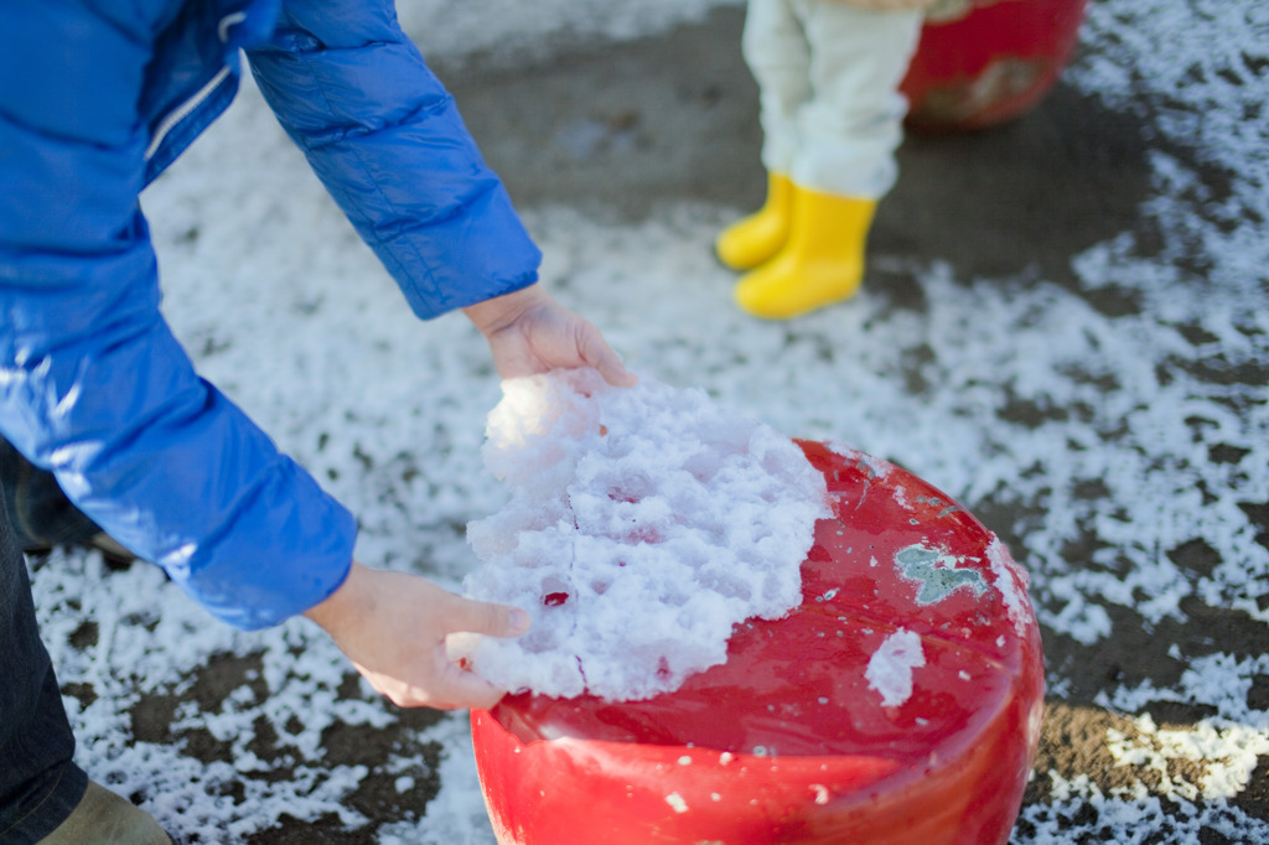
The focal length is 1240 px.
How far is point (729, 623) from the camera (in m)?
0.68
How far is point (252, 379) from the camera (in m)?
1.24
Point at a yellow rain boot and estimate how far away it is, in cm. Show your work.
Location: (811, 258)
Opposite edges: (759, 316), (864, 200)
Apparent size = √((864 − 759)² + (316 − 200)²) = 156 px
True size ≈ 16.5 cm
Distance = focal length × true size ÷ apparent size = 1240 × 16.5 ÷ 156 = 131.2 cm
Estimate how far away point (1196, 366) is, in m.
1.19
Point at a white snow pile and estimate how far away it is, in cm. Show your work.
Location: (633, 534)
Opposite edges: (454, 643), (801, 454)
Apparent size = √((801 − 454)² + (643 − 454)²) = 395 px
True size ≈ 23.4 cm
Distance = focal length × true size ÷ apparent size = 1240 × 23.4 ÷ 395 = 73.5 cm
